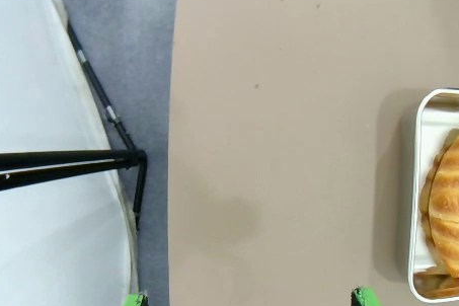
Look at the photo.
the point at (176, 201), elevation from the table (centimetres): 0.0
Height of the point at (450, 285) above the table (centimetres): 1.6
